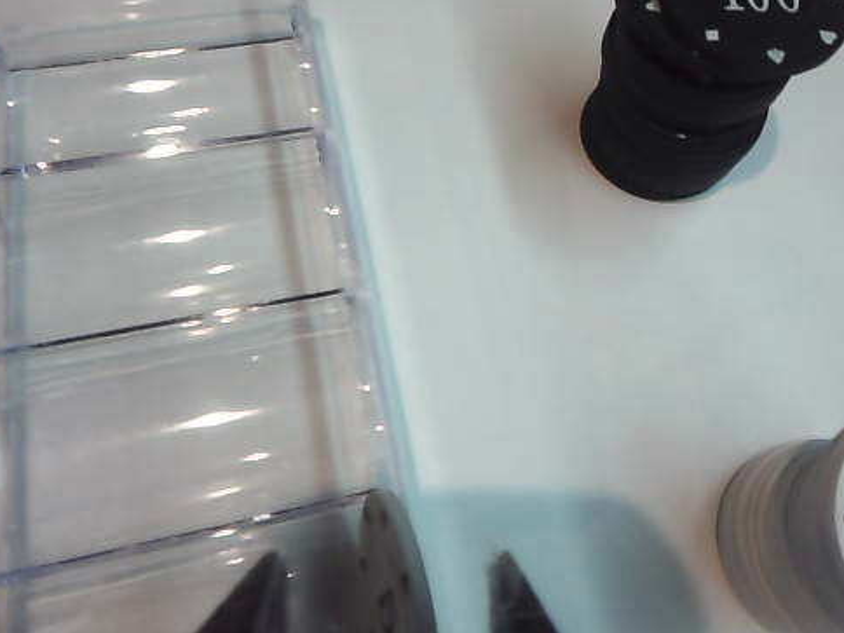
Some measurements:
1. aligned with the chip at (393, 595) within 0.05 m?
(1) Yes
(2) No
(1) Yes
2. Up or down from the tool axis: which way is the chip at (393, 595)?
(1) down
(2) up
(1) down
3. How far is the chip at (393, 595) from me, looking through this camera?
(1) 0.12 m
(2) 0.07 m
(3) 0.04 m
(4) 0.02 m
(1) 0.12 m
